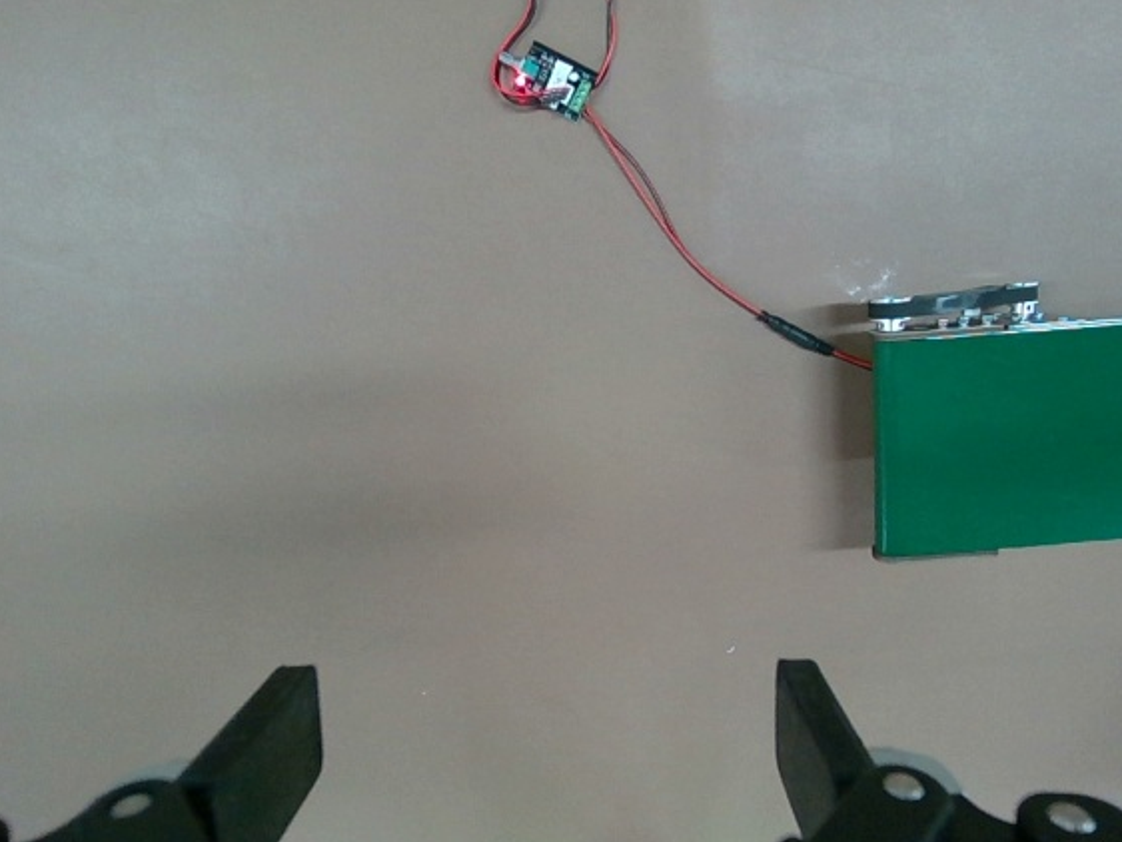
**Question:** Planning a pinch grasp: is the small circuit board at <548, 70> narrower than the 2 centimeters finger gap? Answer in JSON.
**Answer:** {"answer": false}

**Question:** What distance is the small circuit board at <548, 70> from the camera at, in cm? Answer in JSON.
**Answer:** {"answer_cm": 51.8}

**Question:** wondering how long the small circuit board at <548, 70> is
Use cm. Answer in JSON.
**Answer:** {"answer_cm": 5.1}

